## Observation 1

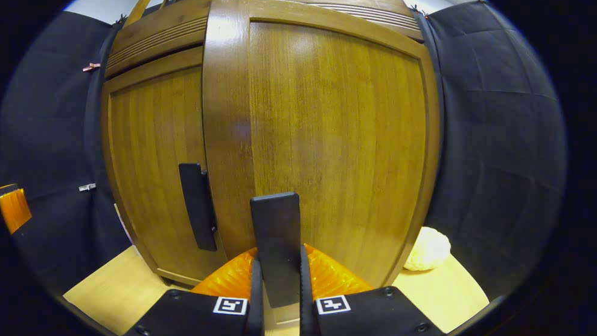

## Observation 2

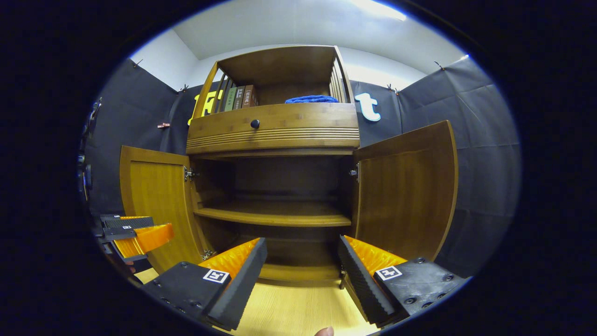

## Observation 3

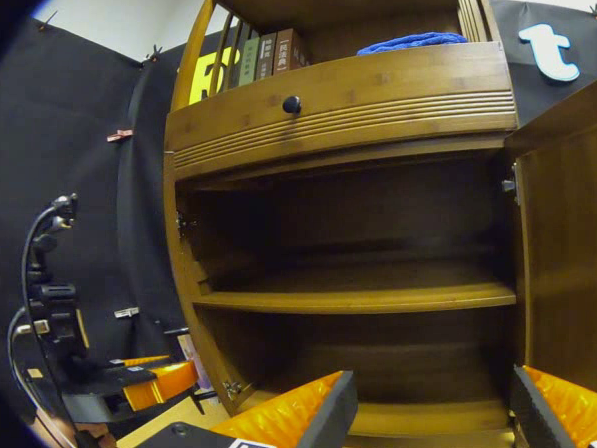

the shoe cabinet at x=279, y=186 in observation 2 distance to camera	747 millimetres
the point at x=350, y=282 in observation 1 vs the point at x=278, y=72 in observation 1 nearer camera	the point at x=350, y=282 in observation 1
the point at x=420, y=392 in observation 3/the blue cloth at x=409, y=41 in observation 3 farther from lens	the point at x=420, y=392 in observation 3
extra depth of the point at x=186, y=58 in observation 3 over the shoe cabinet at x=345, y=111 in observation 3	160 millimetres
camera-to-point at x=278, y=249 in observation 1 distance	111 millimetres
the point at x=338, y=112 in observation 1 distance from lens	140 millimetres
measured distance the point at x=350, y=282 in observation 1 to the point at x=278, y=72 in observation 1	153 millimetres
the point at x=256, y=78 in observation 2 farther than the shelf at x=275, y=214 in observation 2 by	217 millimetres
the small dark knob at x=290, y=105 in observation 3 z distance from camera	406 millimetres
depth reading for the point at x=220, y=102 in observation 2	613 millimetres
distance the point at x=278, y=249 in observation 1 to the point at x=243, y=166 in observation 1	65 millimetres
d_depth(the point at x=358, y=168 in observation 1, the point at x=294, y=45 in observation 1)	46 millimetres
